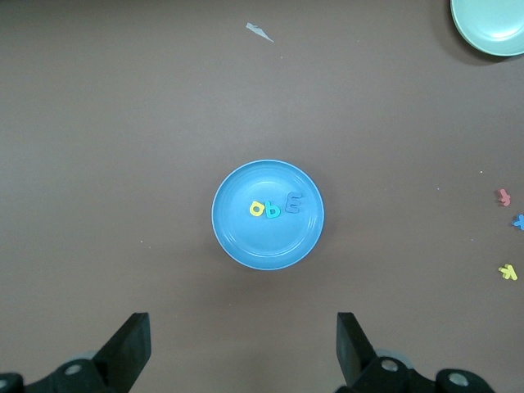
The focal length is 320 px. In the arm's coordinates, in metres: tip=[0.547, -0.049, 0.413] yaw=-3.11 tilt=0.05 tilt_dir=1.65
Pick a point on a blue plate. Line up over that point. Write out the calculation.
Blue plate: pixel (234, 245)
Going straight down, the gripper lands at: (258, 203)
Error right in the image ≈ -0.044 m
Error up in the image ≈ -0.074 m
Image right, in the arm's axes = (cos(yaw), sin(yaw)) = (cos(-3.11), sin(-3.11)) = (-1.000, -0.032)
Image up, in the arm's axes = (-sin(yaw), cos(yaw)) = (0.032, -1.000)
Move = error right × image right + error up × image up = -0.044 × (-1.000, -0.032) + (-0.074) × (0.032, -1.000) = (0.042, 0.075) m
New position = tip + move = (0.547, -0.049) + (0.042, 0.075) = (0.589, 0.026) m
Length of the move = √(0.042² + 0.075²) = 0.086 m
Lined up before moving (within 0.02 m)? 0.086 ≥ 0.02, so no
